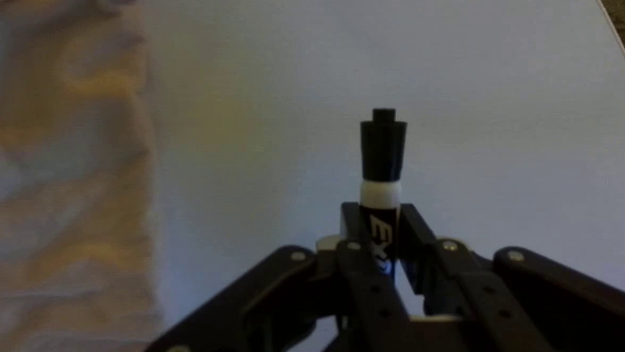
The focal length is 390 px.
The distance from the camera to pixel (434, 77) is 20.0 cm.
In the depth comparison of pixel (184, 116) and the black marker seen at (383, 152), the closer one is the black marker seen at (383, 152).
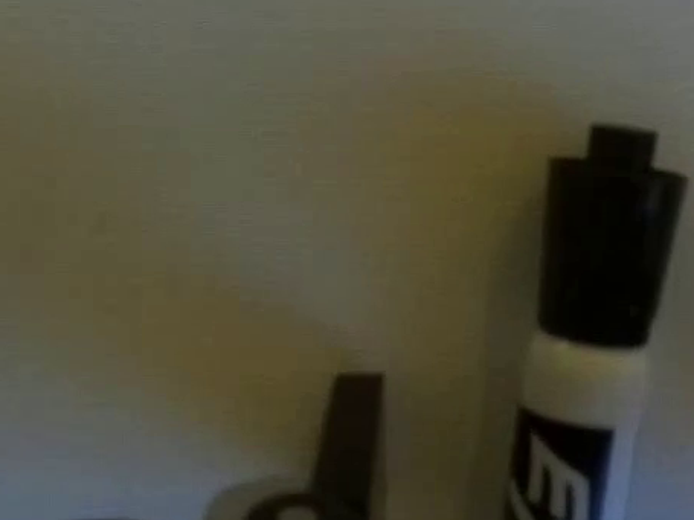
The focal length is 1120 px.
The distance from the camera to the black marker seen at (580, 391) is 14.4 cm.
In the depth comparison of pixel (690, 270) and pixel (362, 497), the closer one is pixel (362, 497).
